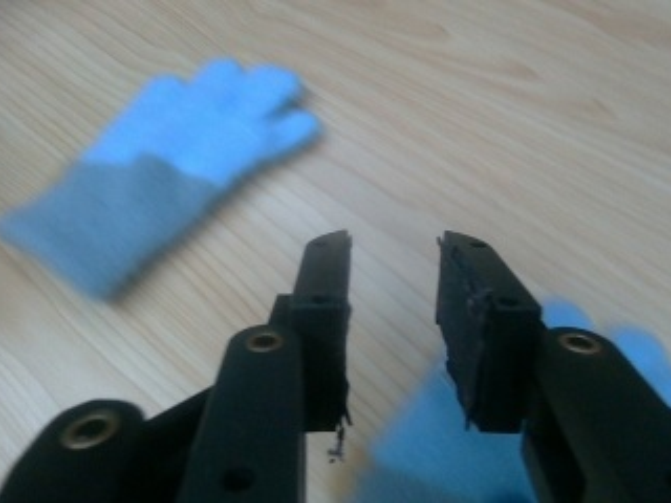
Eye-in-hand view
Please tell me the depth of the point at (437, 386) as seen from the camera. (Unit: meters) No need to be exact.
About 0.15 m.

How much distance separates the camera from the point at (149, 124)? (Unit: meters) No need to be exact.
About 0.20 m.

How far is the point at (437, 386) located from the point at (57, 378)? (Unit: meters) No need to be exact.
About 0.13 m.

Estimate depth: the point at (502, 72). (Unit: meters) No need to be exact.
About 0.21 m.

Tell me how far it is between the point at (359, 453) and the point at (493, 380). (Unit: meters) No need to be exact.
About 0.08 m.

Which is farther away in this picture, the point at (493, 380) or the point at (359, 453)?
The point at (359, 453).

